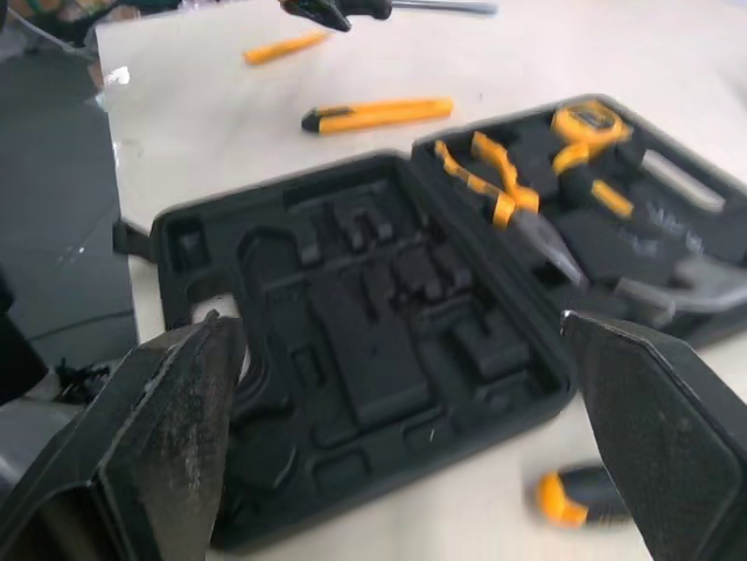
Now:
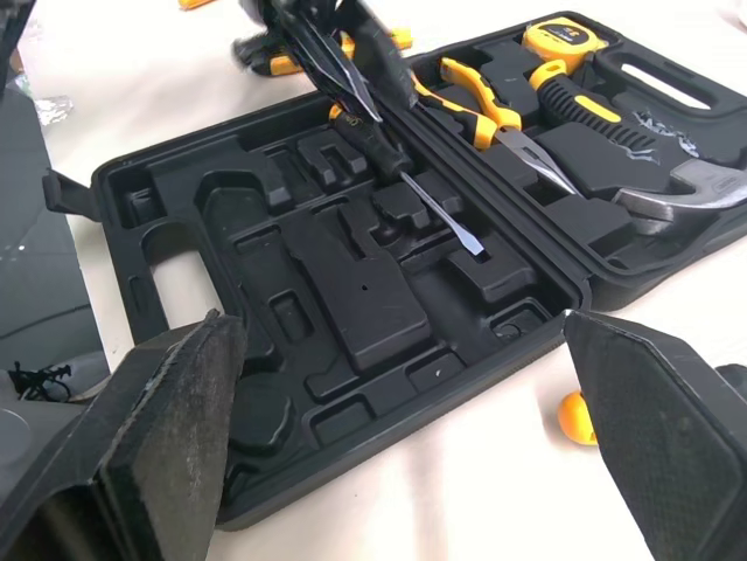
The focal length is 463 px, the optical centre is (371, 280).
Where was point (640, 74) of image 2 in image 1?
[659, 164]
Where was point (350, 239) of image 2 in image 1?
[368, 301]
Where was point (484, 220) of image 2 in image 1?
[490, 296]
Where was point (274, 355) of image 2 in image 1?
[289, 405]
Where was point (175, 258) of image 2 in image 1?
[214, 299]
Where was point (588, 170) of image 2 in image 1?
[595, 256]
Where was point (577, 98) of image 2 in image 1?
[595, 184]
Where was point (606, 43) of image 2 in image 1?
[630, 131]
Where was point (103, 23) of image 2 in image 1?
[178, 74]
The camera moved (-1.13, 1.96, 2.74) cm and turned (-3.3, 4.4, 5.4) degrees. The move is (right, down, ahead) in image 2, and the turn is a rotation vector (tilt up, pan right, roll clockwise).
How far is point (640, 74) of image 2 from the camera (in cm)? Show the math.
Match in image 1: (659, 164)
Lens distortion: small
Without the rotation = (659, 164) rotated by (3.3, -4.4, -5.4) degrees = (603, 116)
Shift in y = 116 - 74 = 42 px
Pixels from centre = 116 - 280 = -164 px
Depth = (focal length * move down - pixels from centre * move ahead) / shift = (463 * 1.96 - (-164) * 2.74) / 42 = (907.48 - (-449.36)) / 42 = 1356.84 / 42 = 32.3 cm
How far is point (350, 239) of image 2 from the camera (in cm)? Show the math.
Match in image 1: (368, 301)
Lens distortion: small
Without the rotation = (368, 301) rotated by (3.3, -4.4, -5.4) degrees = (333, 276)
Shift in y = 276 - 239 = 37 px
Pixels from centre = 276 - 280 = -4 px
Depth = (focal length * move down - pixels from centre * move ahead) / shift = (463 * 1.96 - (-4) * 2.74) / 37 = (907.48 - (-10.96)) / 37 = 918.44 / 37 = 24.8 cm
